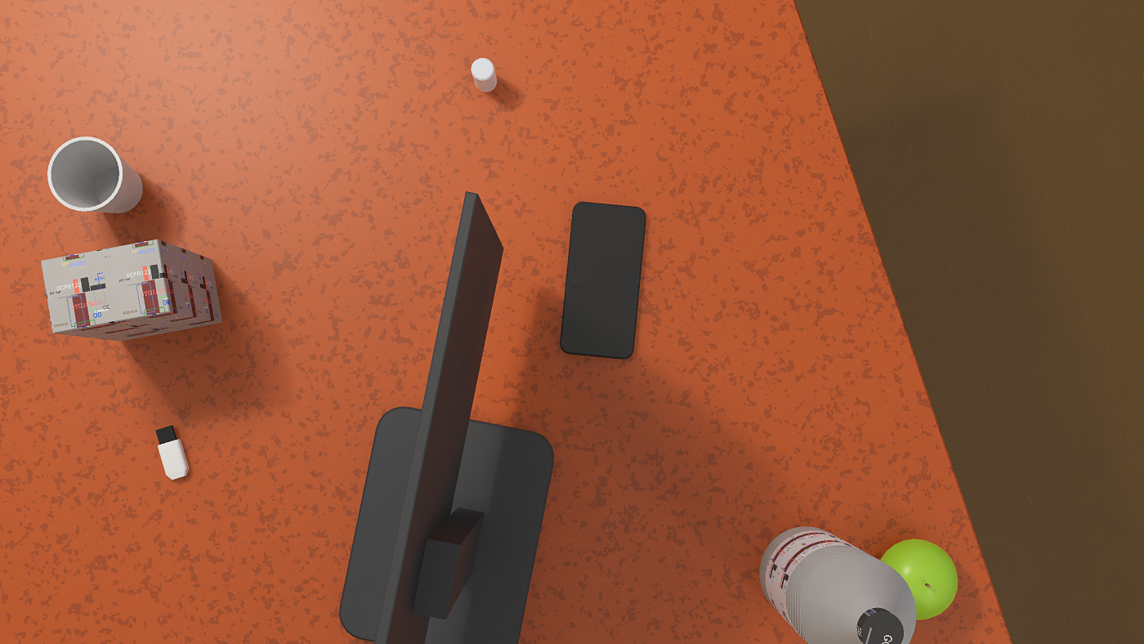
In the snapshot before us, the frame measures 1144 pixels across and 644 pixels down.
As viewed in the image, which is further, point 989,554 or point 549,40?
point 989,554

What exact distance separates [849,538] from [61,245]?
0.795 meters

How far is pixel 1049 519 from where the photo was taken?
2142mm

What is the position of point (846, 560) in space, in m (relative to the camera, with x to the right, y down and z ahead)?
(0.210, 0.182, 1.025)

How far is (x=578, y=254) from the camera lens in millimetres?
1266

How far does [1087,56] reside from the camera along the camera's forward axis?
2.182 meters

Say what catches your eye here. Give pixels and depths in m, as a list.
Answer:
- box [131,292]: 1.105 m
- plug [172,453]: 1.253 m

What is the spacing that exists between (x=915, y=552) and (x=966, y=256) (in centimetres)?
106.2

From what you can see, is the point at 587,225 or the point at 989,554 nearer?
the point at 587,225

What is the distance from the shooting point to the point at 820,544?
3.681 ft

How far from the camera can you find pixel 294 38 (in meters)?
1.286

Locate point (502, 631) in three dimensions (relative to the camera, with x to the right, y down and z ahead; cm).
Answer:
(-6.5, 28.7, 124.6)

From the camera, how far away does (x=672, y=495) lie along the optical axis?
49.69 inches

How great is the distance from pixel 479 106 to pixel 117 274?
0.375 m

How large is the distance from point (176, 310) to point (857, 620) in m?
0.603

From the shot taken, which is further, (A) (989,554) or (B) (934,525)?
(A) (989,554)

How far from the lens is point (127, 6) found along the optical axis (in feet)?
4.224

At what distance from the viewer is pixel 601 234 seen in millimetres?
1267
